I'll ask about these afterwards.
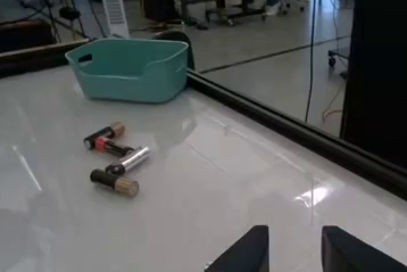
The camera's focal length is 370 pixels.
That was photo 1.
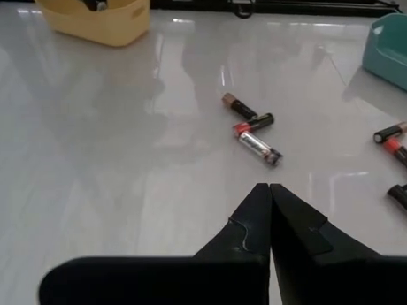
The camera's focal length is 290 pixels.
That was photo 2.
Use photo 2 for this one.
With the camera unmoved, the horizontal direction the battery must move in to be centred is left.
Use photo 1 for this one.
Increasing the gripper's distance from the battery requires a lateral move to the right.
